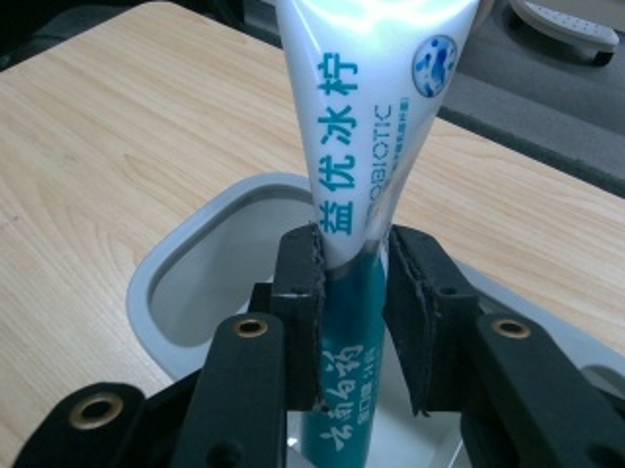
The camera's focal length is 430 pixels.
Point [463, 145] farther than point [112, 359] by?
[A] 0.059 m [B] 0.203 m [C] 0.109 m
[C]
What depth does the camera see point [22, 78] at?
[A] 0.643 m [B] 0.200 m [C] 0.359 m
[C]
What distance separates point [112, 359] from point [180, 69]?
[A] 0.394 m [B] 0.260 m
[B]
